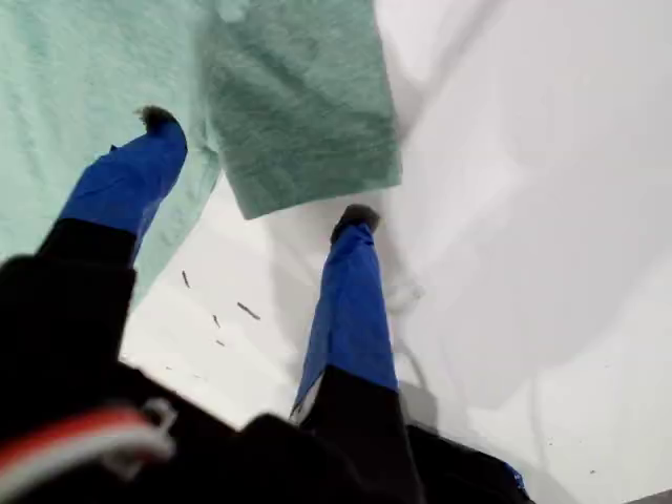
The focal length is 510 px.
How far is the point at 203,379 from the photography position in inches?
13.93

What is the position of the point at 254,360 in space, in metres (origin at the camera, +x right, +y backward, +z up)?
(-0.049, -0.330, -0.070)

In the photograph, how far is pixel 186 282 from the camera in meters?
0.31

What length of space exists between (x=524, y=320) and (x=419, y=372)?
62 mm

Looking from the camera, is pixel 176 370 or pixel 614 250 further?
pixel 176 370

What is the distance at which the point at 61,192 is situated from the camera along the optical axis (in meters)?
0.29

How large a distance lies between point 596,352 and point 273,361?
183mm

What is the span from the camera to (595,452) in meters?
0.26

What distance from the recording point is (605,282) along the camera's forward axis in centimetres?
21.5

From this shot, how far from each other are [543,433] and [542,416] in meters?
0.01

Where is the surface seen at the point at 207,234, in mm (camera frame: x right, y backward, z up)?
(-68, -282, 9)

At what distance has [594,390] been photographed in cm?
24.2

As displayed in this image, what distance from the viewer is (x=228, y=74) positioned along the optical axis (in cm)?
20.8

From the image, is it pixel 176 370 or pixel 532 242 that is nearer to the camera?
pixel 532 242

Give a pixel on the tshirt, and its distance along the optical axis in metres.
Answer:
(294,116), 0.209 metres

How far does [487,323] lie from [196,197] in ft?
0.51

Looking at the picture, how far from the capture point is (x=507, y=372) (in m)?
0.25
